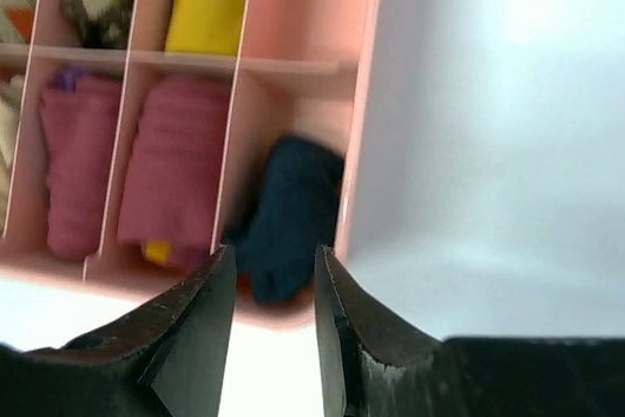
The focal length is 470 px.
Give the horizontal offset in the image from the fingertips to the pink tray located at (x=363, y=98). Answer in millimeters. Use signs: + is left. -35
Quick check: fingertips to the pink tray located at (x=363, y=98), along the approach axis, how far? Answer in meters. 0.073
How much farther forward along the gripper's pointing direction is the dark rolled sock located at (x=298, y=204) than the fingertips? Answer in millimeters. 60
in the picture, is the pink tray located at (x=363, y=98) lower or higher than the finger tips higher
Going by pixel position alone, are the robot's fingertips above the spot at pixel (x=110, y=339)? yes
